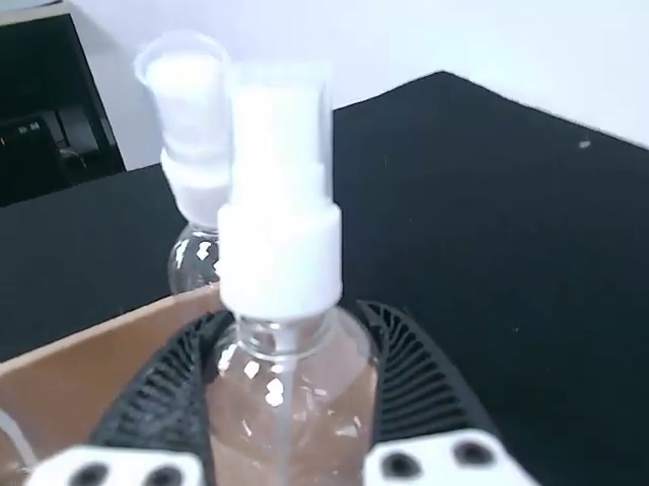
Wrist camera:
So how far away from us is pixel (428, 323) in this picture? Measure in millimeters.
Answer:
approximately 218 millimeters
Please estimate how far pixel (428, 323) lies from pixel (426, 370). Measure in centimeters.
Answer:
approximately 12.4 centimeters
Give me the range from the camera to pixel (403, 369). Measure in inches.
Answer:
approximately 3.9 inches
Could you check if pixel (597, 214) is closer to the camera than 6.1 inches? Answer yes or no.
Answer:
no
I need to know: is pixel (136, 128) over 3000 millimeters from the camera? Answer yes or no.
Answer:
no
